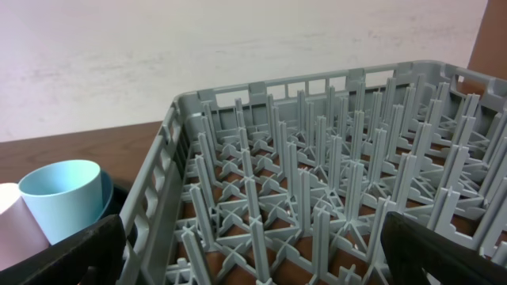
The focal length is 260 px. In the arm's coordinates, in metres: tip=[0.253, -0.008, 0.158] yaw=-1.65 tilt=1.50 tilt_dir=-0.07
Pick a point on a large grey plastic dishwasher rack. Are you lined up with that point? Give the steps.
Large grey plastic dishwasher rack: pixel (338, 157)
Spot straight below the gripper: below the picture
Offset right in the picture ≈ 0.094 m
Offset up in the picture ≈ 0.205 m
Picture right, in the arm's axes = (cos(yaw), sin(yaw)) = (cos(-1.65), sin(-1.65)) = (-0.079, -0.997)
Picture up, in the arm's axes = (-sin(yaw), cos(yaw)) = (0.997, -0.079)
Move = offset right × picture right + offset up × picture up = 0.094 × (-0.079, -0.997) + 0.205 × (0.997, -0.079) = (0.197, -0.110) m
New position = tip + move = (0.253, -0.008) + (0.197, -0.110) = (0.450, -0.118) m
Length of the move = √(0.197² + (-0.110)²) = 0.226 m
Lined up (within 0.02 m)? 0.226 ≥ 0.02, so no
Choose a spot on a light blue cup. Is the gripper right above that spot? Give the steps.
Light blue cup: pixel (59, 208)
Spot straight below the gripper: below the picture
Offset right in the picture ≈ -0.211 m
Offset up in the picture ≈ 0.129 m
Picture right, in the arm's axes = (cos(yaw), sin(yaw)) = (cos(-1.65), sin(-1.65)) = (-0.079, -0.997)
Picture up, in the arm's axes = (-sin(yaw), cos(yaw)) = (0.997, -0.079)
Move = offset right × picture right + offset up × picture up = -0.211 × (-0.079, -0.997) + 0.129 × (0.997, -0.079) = (0.145, 0.200) m
New position = tip + move = (0.253, -0.008) + (0.145, 0.200) = (0.398, 0.192) m
Length of the move = √(0.145² + 0.200²) = 0.247 m
Lined up (within 0.02 m)? 0.247 ≥ 0.02, so no
